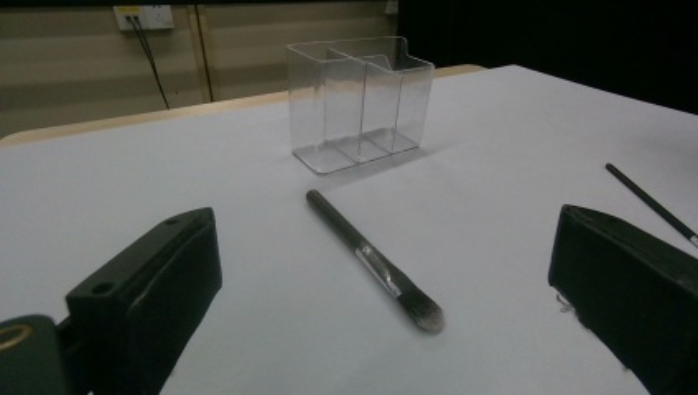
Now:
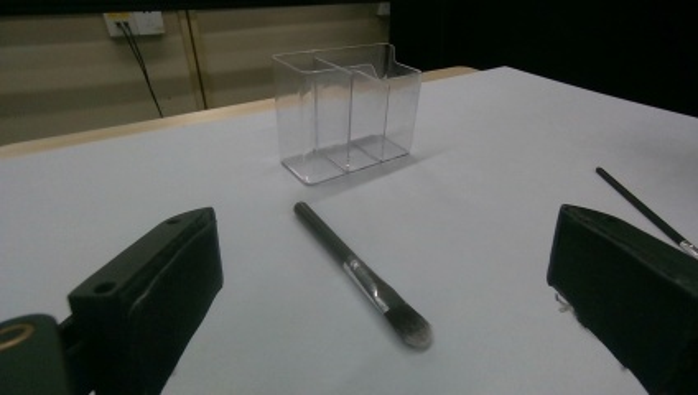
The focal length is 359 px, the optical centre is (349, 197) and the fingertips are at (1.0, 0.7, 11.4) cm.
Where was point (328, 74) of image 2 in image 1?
[342, 65]
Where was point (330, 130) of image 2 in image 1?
[341, 122]
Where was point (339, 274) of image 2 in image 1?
[352, 260]
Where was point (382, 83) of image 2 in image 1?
[395, 75]
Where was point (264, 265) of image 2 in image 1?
[275, 251]
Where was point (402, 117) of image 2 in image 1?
[413, 111]
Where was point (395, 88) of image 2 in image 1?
[407, 82]
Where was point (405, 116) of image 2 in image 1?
[416, 109]
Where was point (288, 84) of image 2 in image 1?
[302, 75]
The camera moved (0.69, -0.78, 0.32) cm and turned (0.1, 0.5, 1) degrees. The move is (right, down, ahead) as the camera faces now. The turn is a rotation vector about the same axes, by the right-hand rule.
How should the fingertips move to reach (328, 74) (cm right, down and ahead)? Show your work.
Match in image 1: (342, 65)
Lens distortion: small
Corrected for the turn = (342, 65) rotated by (-0.1, -0.5, -1) degrees = (337, 66)
Disparity in x = 337 - 328 = 9 px, too small to triangulate
Depth by eye ~ 27.1 cm
Right of the camera = (x - centre x) * depth / focal length = (328 - 349) * 27.1 / 359 = -1.6 cm
Down from the camera = (y - centre y) * depth / focal length = (74 - 197) * 27.1 / 359 = -9.3 cm
From the fingertips = (right, down, depth) - fingertips = (-1.6, -9.3, 27.1) - (1.0, 0.7, 11.4) = (-2.6, -10.0, 15.7) cm
Would the fingertips close on that exact spot? no
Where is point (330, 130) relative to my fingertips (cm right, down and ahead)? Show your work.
Match in image 1: (341, 122)
Lens distortion: small
Corrected for the turn = (341, 122) rotated by (-0.1, -0.5, -1) degrees = (337, 123)
Disparity in x = 337 - 330 = 7 px, too small to triangulate
Depth by eye ~ 30.0 cm
Right of the camera = (x - centre x) * depth / focal length = (330 - 349) * 30.0 / 359 = -1.6 cm
Down from the camera = (y - centre y) * depth / focal length = (130 - 197) * 30.0 / 359 = -5.6 cm
From the fingertips = (right, down, depth) - fingertips = (-1.6, -5.6, 30.0) - (1.0, 0.7, 11.4) = (-2.6, -6.3, 18.6) cm
Would the fingertips close on that exact spot? no
